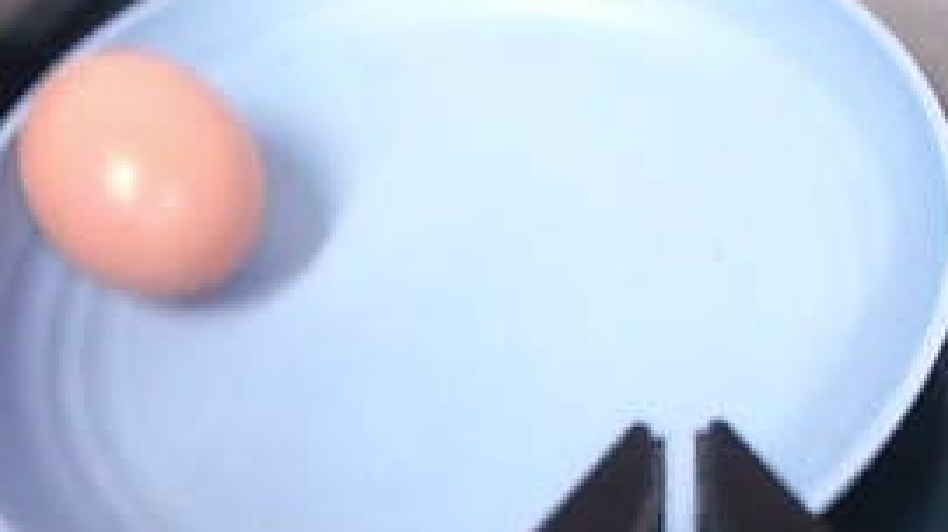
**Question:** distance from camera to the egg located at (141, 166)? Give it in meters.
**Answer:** I'd say 0.299 meters.

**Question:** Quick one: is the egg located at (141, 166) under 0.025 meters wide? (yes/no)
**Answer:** no

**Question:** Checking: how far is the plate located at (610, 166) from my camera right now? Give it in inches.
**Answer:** Maybe 13.6 inches.

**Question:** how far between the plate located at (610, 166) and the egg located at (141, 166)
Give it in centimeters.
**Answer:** About 9.8 centimeters apart.

